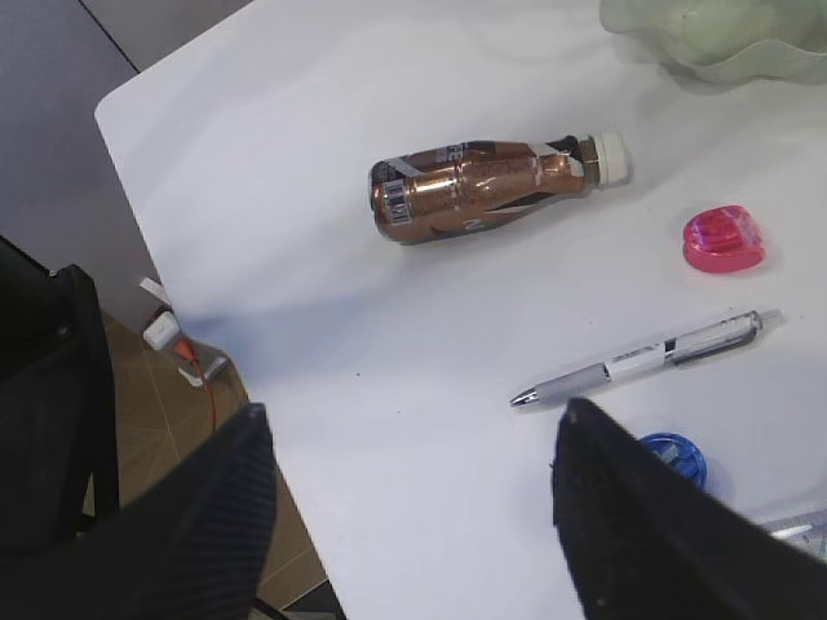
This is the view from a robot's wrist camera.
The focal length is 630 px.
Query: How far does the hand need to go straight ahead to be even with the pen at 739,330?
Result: 19.2 cm
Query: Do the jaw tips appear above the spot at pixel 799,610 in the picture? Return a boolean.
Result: True
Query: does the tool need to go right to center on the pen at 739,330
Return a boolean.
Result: True
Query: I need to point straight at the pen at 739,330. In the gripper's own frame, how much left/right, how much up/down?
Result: 17.8 cm to the right; 8.8 cm down
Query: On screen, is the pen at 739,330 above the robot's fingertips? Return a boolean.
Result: True
